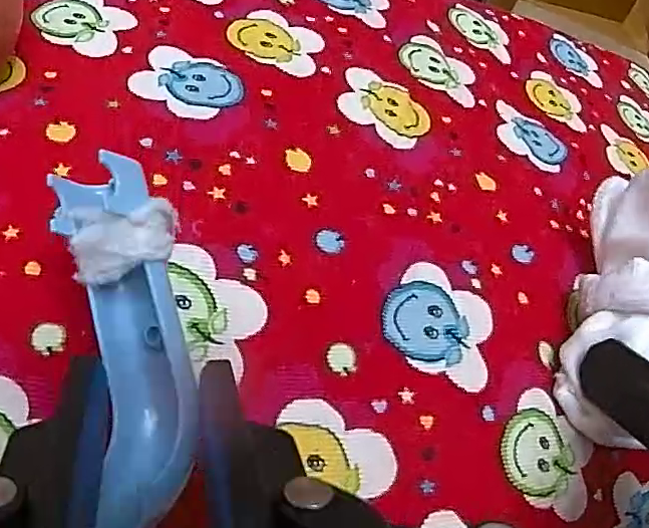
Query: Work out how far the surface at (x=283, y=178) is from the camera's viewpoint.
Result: 18.6 centimetres
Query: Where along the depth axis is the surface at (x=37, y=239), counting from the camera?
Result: 14.4 centimetres
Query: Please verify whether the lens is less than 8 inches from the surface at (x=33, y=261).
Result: yes
